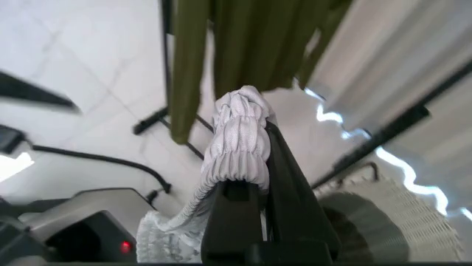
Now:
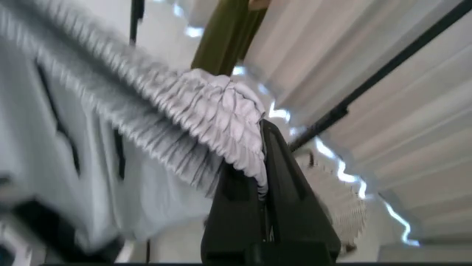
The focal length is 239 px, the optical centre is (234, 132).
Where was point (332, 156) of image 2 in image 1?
[397, 163]
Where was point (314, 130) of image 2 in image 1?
[380, 139]
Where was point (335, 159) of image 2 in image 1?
[403, 169]
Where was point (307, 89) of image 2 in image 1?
[362, 87]
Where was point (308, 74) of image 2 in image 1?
[362, 70]
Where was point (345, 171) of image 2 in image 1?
[416, 182]
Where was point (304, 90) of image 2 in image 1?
[358, 89]
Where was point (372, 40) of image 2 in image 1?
[447, 20]
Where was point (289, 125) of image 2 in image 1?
[343, 132]
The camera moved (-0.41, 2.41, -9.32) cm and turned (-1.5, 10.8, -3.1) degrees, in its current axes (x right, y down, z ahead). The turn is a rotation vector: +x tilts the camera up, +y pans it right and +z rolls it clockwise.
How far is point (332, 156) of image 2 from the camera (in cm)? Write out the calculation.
Match in image 1: (397, 163)
Lens distortion: small
Without the rotation = (397, 163) rotated by (1.5, -10.8, 3.1) degrees = (336, 161)
Shift in y = 161 - 156 = 5 px, too small to triangulate
Depth by eye: about 157.1 cm
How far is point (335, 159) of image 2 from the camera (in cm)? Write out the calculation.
Match in image 1: (403, 169)
Lens distortion: small
Without the rotation = (403, 169) rotated by (1.5, -10.8, 3.1) degrees = (341, 166)
Shift in y = 166 - 159 = 7 px, too small to triangulate
Depth by eye: about 157.1 cm
